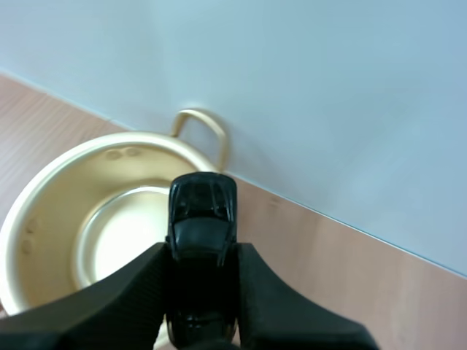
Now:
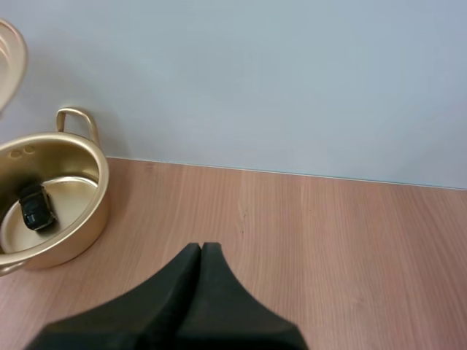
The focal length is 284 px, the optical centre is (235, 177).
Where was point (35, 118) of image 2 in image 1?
[145, 101]
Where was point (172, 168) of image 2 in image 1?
[305, 215]
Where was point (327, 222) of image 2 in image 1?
out of view
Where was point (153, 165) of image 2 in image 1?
[280, 202]
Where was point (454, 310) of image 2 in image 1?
out of view
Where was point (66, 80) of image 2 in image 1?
[209, 74]
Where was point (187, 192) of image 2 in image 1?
[321, 264]
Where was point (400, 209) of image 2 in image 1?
out of view
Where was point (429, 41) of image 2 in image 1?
out of view
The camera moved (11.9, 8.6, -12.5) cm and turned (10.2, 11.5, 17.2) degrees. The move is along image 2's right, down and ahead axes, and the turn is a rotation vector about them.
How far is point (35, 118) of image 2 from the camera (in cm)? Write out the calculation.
Same point in image 1: (145, 101)
Lens distortion: small
Corrected for the turn = (145, 101) rotated by (-10.2, -11.5, -17.2) degrees = (68, 189)
Shift in y = 189 − 118 = 71 px
Pixels from centre = 189 − 177 = 12 px
Depth = (focal length × move down − pixels from centre × move ahead) / shift = (284 × 8.6 − 12 × (-12.5)) / 71 = (2442.4 − (-150)) / 71 = 2592.4 / 71 = 36.5 cm
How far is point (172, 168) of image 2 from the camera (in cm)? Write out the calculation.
Same point in image 1: (305, 215)
Lens distortion: small
Corrected for the turn = (305, 215) rotated by (-10.2, -11.5, -17.2) degrees = (264, 251)
Shift in x = 264 − 172 = 92 px
Pixels from centre = 264 − 235 = 29 px
Depth = (focal length × move right − pixels from centre × move ahead) / shift = (284 × 11.9 − 29 × (-12.5)) / 92 = (3379.6 − (-362.5)) / 92 = 3742.1 / 92 = 40.7 cm
